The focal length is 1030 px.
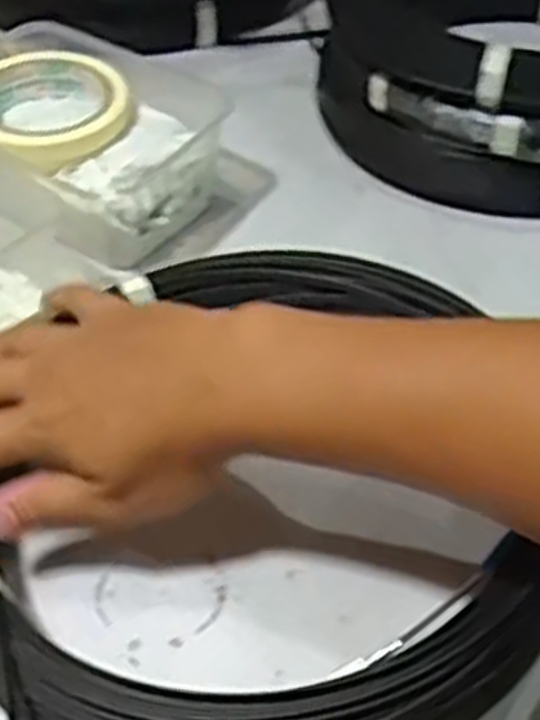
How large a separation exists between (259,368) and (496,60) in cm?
29.5

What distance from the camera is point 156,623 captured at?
0.46 meters

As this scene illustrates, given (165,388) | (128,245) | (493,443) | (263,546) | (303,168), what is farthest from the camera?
(303,168)

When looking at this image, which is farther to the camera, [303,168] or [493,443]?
[303,168]

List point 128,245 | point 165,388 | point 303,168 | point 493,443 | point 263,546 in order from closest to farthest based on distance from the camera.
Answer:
point 493,443 < point 165,388 < point 263,546 < point 128,245 < point 303,168

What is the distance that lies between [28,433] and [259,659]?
13.9cm

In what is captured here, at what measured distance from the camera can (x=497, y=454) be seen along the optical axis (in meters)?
0.36

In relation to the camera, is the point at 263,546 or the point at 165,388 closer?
the point at 165,388

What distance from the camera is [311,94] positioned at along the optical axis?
2.491 feet

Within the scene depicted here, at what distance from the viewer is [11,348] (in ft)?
1.61

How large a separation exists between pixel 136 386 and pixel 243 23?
0.48 meters

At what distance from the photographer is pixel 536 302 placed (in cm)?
62.7

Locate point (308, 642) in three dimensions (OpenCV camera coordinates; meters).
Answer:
(0.017, 0.124, 0.445)

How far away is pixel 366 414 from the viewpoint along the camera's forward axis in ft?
1.26

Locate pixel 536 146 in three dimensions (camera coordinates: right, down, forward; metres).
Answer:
(0.160, -0.127, 0.624)

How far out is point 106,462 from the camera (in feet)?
1.40

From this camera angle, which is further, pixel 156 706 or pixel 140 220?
pixel 140 220

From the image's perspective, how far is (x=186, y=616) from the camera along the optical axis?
46.2 centimetres

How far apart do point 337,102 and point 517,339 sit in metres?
0.39

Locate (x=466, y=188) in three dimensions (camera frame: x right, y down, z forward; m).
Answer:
(0.126, -0.109, 0.667)

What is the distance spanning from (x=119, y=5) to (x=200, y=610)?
0.49 meters

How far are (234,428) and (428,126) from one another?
31.6 centimetres

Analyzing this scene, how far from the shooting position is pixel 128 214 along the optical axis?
2.032ft
